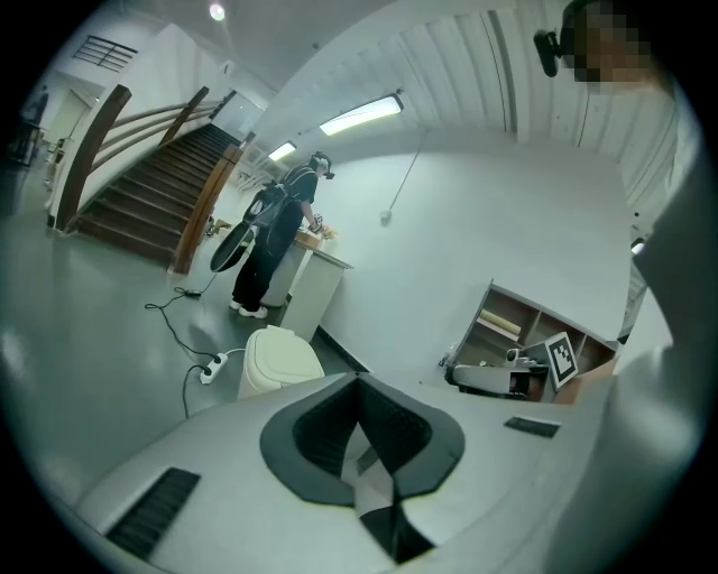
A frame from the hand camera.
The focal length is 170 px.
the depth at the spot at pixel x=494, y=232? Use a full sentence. From the lens, the spot at pixel x=494, y=232 is about 95.9 centimetres away.
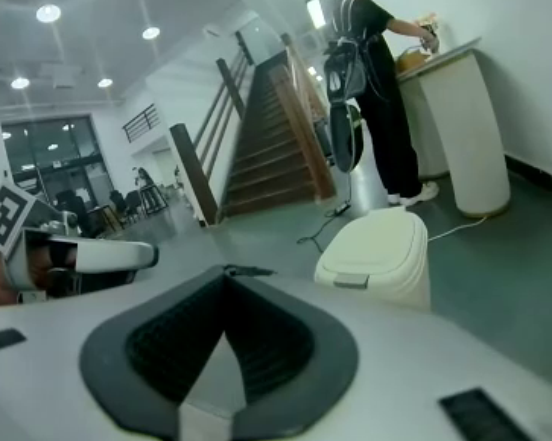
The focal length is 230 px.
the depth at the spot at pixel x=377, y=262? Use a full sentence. From the lens, the spot at pixel x=377, y=262 is about 46.2 centimetres away.
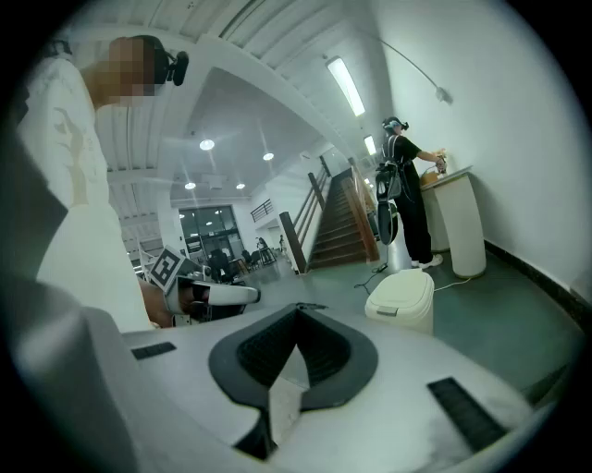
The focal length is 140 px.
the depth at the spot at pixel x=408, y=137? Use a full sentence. From the lens, the spot at pixel x=408, y=137 is about 170.5 centimetres away.
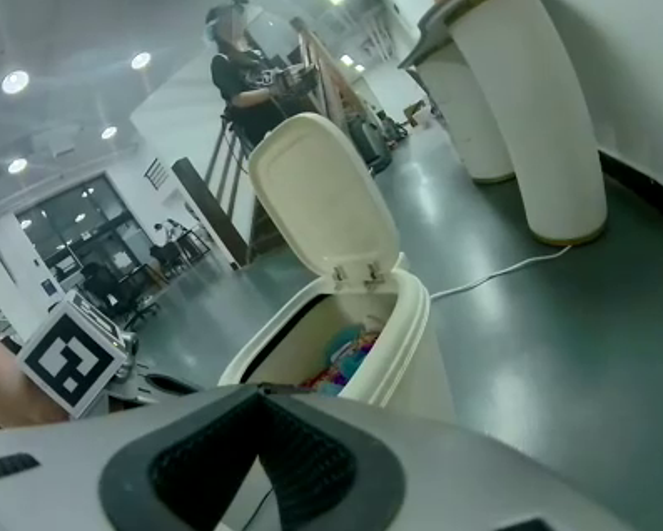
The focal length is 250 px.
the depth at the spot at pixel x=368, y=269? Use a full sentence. From the lens, the spot at pixel x=368, y=269 is about 36.6 centimetres away.
